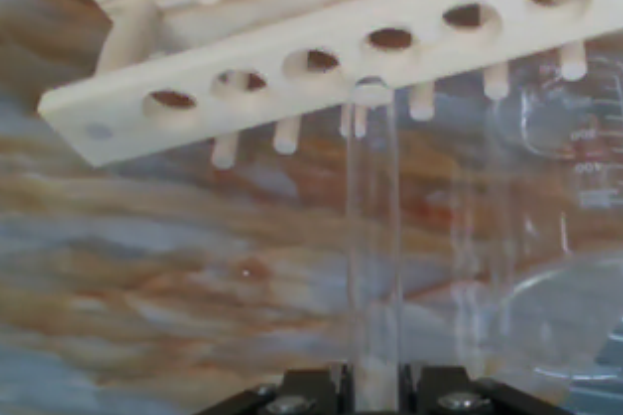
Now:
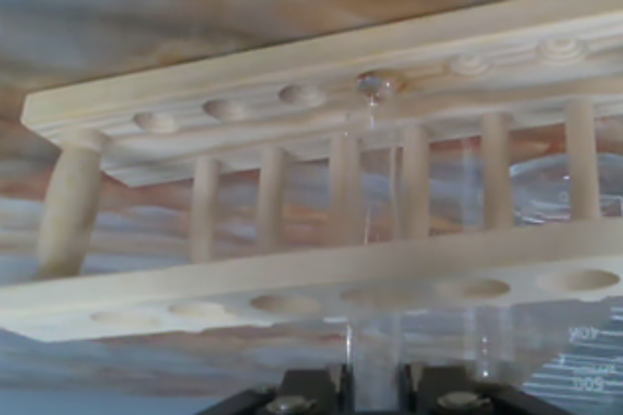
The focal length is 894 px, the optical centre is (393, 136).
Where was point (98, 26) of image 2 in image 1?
out of view
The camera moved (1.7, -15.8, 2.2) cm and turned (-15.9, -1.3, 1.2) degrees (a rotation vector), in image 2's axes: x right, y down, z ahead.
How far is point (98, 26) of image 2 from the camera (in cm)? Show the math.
Match in image 1: out of view, so can't triangulate
Depth by eye ≈ 28.4 cm
